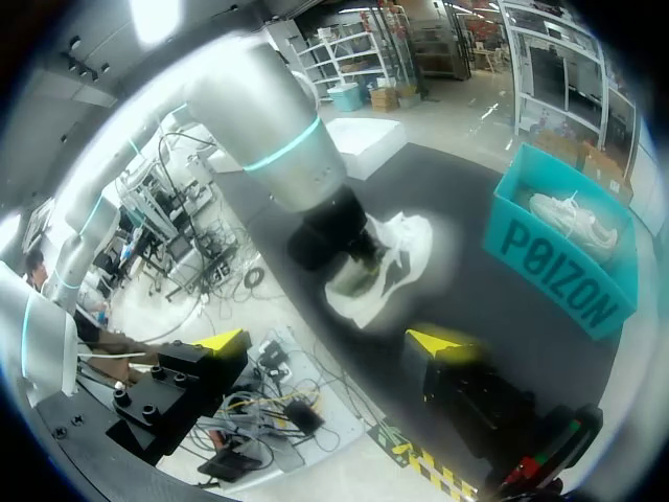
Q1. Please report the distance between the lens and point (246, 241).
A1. Around 81.3 inches.

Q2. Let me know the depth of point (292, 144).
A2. Around 7.1 inches.

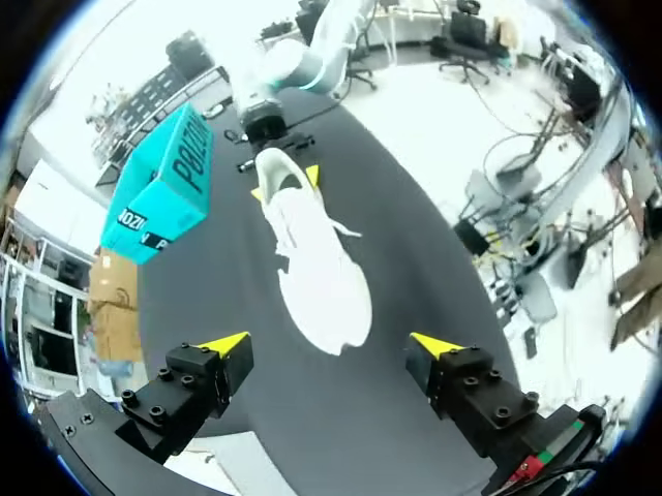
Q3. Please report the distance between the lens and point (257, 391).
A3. Around 10.7 inches.

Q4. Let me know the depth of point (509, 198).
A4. Around 27.8 inches.

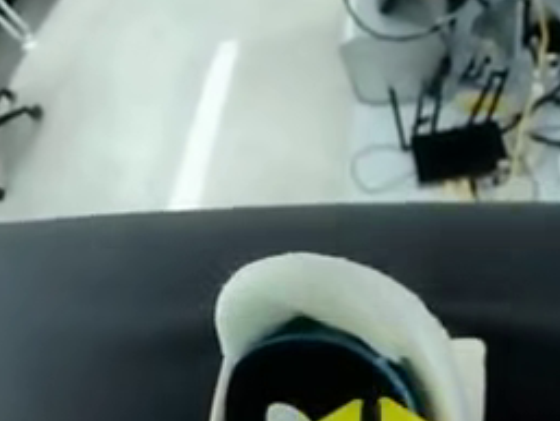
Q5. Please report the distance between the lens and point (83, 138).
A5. Around 62.7 inches.

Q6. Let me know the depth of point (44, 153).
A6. Around 65.4 inches.

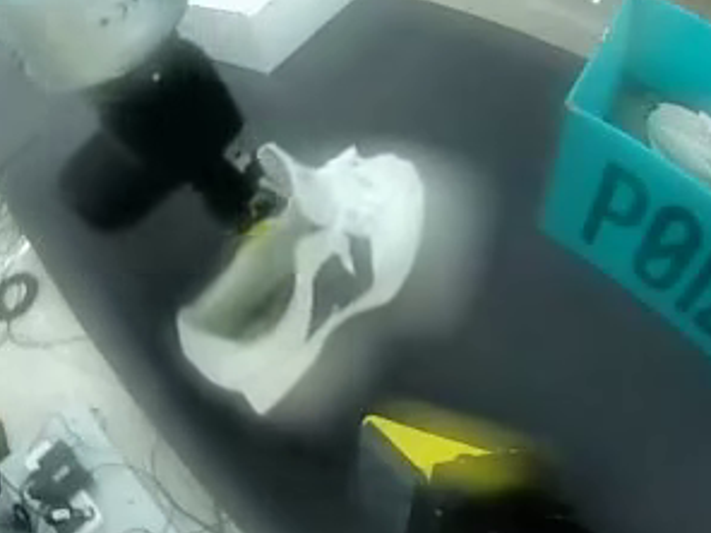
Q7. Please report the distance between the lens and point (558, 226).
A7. Around 19.2 inches.

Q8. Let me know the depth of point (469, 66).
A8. Around 25.9 inches.

